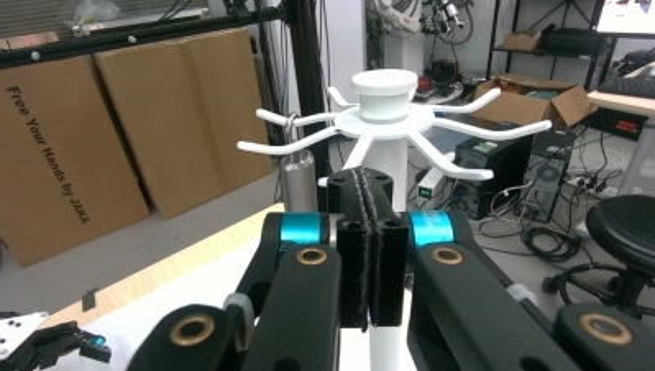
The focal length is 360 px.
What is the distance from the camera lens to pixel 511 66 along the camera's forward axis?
2995 millimetres

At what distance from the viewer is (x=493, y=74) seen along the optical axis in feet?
10.215

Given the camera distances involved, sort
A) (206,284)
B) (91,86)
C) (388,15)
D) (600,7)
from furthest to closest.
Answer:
(388,15) > (91,86) > (600,7) > (206,284)

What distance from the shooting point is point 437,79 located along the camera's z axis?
320.3cm

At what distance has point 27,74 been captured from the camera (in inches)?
58.35

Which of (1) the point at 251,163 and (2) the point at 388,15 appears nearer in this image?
(1) the point at 251,163

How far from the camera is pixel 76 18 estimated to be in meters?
1.808

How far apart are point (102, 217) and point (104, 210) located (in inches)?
1.51

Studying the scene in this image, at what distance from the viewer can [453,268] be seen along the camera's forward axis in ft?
0.214

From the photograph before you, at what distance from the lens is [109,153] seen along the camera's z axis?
1792 mm

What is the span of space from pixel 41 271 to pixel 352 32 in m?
2.297

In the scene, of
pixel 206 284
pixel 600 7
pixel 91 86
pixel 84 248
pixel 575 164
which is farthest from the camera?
pixel 575 164

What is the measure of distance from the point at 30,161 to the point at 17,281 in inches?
22.88

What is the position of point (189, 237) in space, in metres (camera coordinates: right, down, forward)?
(-0.716, 0.268, 1.838)

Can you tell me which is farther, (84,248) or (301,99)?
(84,248)

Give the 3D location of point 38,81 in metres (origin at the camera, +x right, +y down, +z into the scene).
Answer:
(-1.256, -0.454, 1.513)

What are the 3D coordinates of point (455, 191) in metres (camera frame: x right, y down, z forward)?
(0.645, 0.029, 1.812)

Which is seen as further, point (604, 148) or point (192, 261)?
point (604, 148)

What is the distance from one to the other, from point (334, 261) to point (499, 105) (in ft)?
9.080

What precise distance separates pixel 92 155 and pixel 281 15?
1192mm

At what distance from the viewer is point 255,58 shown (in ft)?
7.255

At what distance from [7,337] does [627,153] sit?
285.9 cm

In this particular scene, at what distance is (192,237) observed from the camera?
1835 millimetres
